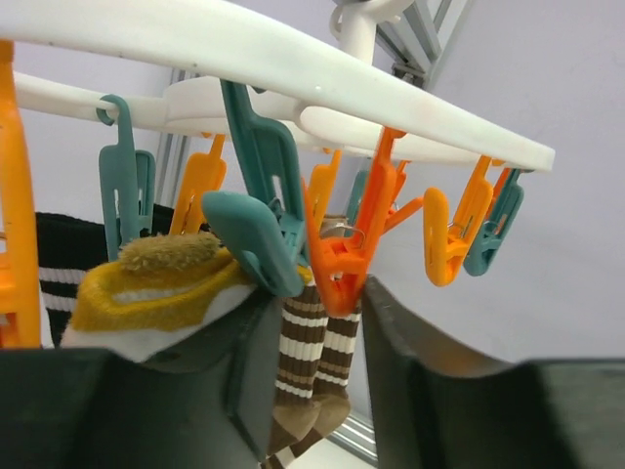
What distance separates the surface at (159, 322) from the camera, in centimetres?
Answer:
Roughly 9.7 centimetres from the viewpoint.
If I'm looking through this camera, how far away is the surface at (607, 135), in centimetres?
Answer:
38.3 centimetres or so.
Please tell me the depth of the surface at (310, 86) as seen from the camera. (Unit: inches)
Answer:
Depth: 2.9 inches.
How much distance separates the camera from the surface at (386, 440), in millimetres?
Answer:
Close to 87 millimetres.
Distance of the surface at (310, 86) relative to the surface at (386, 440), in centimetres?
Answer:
Around 7.9 centimetres, point to point.
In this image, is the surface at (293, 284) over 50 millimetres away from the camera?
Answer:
yes
